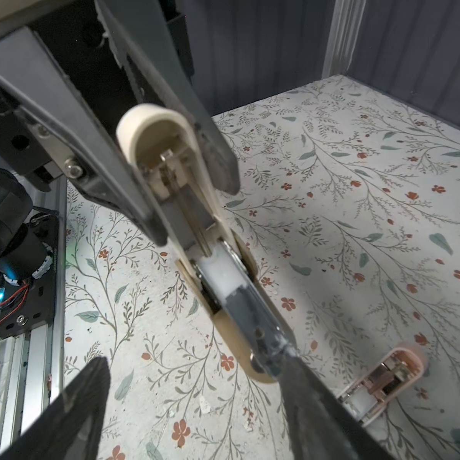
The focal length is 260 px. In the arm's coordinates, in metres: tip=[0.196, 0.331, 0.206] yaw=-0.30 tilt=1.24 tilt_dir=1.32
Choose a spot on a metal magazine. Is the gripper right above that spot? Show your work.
Metal magazine: at (252, 315)
Where the gripper would land: (220, 442)
Gap right in the picture ≈ 0.024 m
Gap up in the picture ≈ 0.016 m
Picture right, in the arm's axes = (cos(yaw), sin(yaw)) = (cos(-0.30), sin(-0.30)) = (0.955, -0.296)
Picture up, in the arm's axes = (-sin(yaw), cos(yaw)) = (0.296, 0.955)
Move = gap right * picture right + gap up * picture up = 0.024 * (0.955, -0.296) + 0.016 * (0.296, 0.955) = (0.028, 0.008) m
Goal = tip + move = (0.196, 0.331) + (0.028, 0.008) = (0.224, 0.339) m
Distance to move = sqrt(0.028^2 + 0.008^2) = 0.029 m
Lined up (within 0.02 m)? 0.029 >= 0.02, so no
